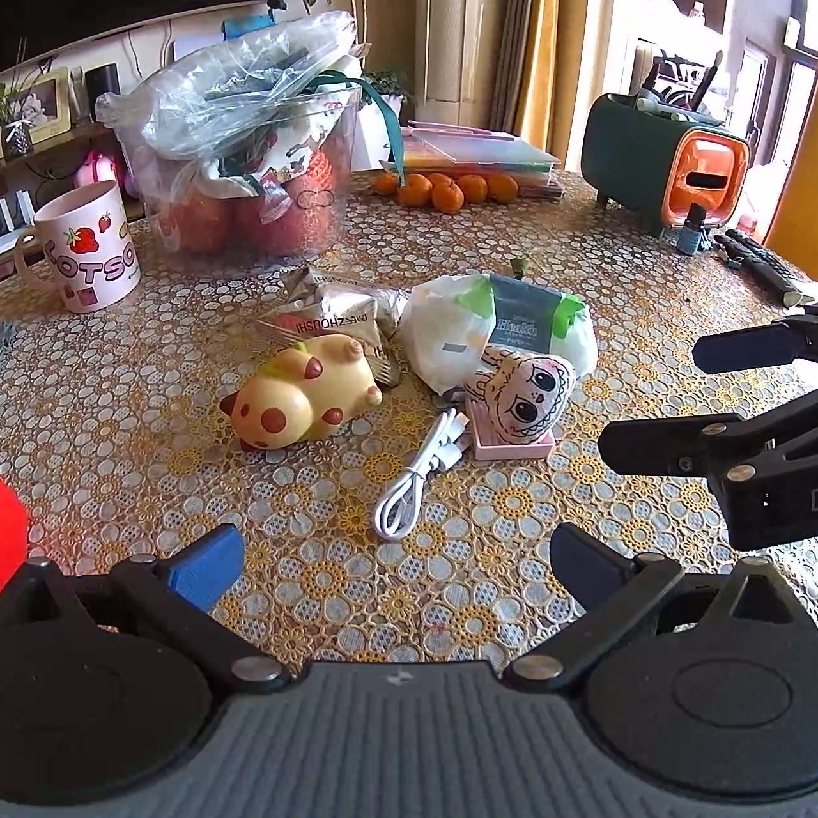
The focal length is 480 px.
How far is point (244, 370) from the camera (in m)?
0.289
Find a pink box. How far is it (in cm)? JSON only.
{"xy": [489, 447], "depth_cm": 23.7}
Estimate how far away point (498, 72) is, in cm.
132.1
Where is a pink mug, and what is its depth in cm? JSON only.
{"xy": [81, 231], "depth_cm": 29.3}
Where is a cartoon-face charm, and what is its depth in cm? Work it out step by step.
Location: (528, 389)
Endpoints: (481, 372), (561, 415)
Size in the image = √((561 − 481)² + (415 − 372)²) = 91 px
Actual size ≈ 4.8 cm
Depth = focal length × actual size ÷ size in the image = 480 × 4.8 ÷ 91 = 25.3 cm
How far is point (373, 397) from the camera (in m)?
0.237
